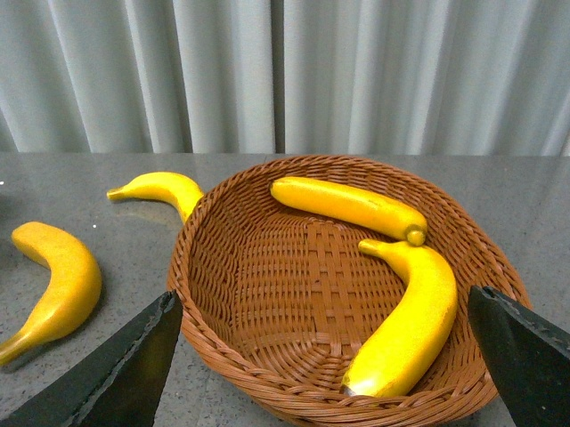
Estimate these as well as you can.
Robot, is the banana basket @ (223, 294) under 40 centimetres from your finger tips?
yep

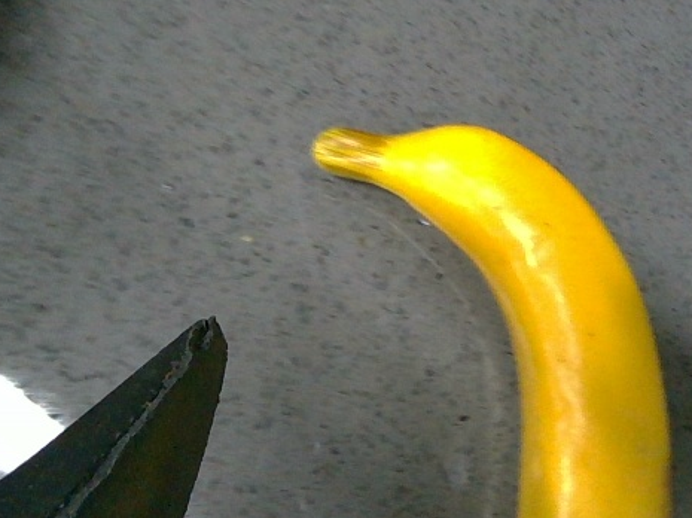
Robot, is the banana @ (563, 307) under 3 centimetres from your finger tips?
nope

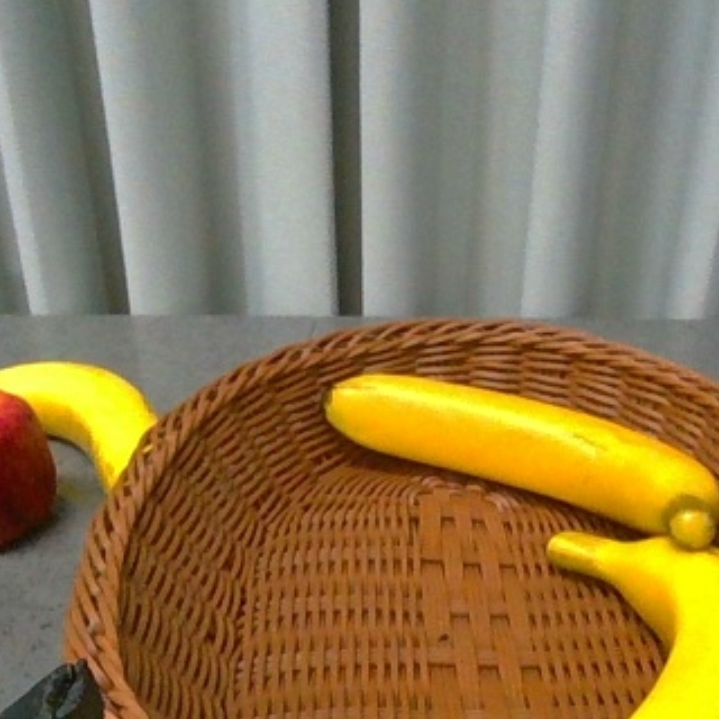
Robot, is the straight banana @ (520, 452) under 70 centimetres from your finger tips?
yep

